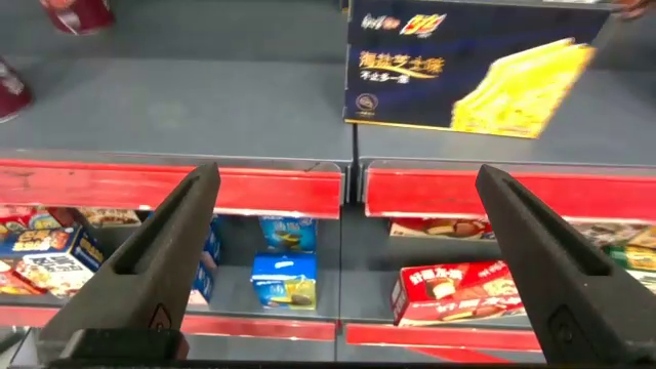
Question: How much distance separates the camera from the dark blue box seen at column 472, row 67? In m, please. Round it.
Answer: 0.23 metres

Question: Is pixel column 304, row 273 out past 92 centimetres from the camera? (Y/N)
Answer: N

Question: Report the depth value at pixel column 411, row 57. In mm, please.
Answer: 235 millimetres

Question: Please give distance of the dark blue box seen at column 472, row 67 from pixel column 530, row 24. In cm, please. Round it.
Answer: 4 centimetres

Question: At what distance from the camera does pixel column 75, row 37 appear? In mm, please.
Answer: 389 millimetres

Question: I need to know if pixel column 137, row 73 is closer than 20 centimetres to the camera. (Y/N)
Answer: N

